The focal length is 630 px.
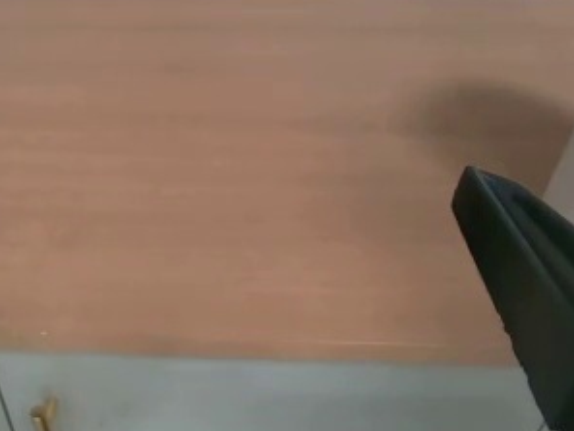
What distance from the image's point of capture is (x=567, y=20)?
80.1cm

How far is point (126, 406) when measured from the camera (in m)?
0.407

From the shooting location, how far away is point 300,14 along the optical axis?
76.1 centimetres

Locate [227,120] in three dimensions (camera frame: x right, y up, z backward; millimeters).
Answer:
(-55, 84, -560)

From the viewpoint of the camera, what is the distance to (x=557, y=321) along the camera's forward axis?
3.96 inches

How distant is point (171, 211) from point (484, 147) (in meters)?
0.270

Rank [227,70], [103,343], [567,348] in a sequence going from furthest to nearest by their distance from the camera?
[227,70] → [103,343] → [567,348]

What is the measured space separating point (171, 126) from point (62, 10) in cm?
30.4

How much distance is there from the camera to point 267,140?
54.3 cm

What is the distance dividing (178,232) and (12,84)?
28.1 centimetres

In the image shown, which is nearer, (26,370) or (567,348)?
(567,348)

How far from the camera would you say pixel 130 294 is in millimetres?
393

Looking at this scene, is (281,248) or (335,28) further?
(335,28)

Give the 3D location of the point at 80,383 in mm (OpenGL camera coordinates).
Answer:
(-130, -106, -381)

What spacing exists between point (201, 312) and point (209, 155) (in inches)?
6.70

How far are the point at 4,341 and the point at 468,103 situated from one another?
459 mm

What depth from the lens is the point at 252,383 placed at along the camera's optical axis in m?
0.394

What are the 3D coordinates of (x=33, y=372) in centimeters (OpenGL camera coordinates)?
(-15.6, -9.7, -36.9)

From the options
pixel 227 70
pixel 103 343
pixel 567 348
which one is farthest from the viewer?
pixel 227 70

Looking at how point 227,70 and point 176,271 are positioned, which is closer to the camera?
point 176,271

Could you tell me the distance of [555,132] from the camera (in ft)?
1.934

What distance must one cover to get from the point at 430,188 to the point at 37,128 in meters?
0.331

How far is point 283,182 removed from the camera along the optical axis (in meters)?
0.498
